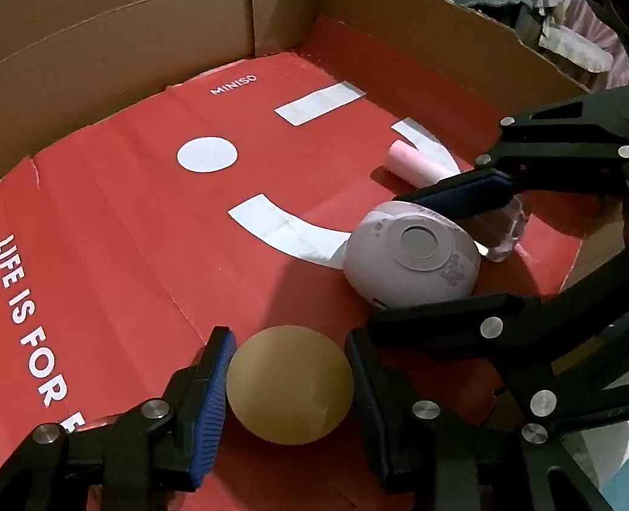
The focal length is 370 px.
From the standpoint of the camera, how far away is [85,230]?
0.150m

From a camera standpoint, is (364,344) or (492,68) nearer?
(364,344)

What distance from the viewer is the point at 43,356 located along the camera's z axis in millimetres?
114

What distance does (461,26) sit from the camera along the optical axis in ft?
0.600

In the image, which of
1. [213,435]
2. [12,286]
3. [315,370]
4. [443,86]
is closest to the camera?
[213,435]

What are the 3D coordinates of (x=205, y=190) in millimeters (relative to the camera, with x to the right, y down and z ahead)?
(-52, -31, 170)

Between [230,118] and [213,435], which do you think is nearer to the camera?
[213,435]

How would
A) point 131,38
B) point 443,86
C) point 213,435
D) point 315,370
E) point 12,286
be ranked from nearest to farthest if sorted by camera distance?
point 213,435 < point 315,370 < point 12,286 < point 131,38 < point 443,86

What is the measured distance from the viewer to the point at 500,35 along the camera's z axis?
16.8 centimetres

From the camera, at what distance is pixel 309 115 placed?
0.217 meters

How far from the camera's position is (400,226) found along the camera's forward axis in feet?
0.450

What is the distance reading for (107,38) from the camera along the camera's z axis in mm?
163

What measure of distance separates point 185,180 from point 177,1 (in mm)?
119

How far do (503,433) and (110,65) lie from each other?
9.88 inches

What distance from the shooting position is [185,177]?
0.174 metres

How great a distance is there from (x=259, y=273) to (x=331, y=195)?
5.6 cm

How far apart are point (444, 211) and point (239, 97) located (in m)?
0.149

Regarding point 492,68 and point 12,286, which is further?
point 492,68

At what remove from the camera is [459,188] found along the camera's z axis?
0.142 metres

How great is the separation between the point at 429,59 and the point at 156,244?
20.4cm

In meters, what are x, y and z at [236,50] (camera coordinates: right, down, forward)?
(-0.054, -0.147, 0.232)

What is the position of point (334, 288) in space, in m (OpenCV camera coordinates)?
(0.008, 0.013, 0.146)

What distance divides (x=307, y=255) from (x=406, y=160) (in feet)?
0.228
